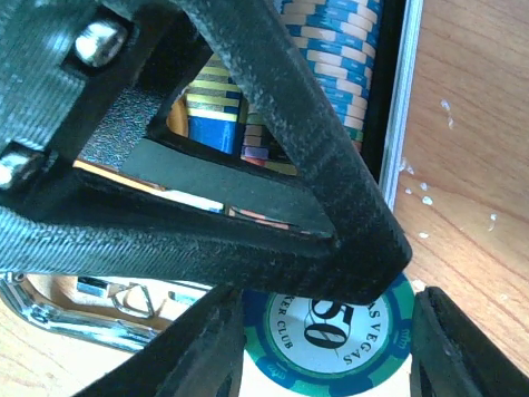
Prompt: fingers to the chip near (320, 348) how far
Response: approximately 0.010m

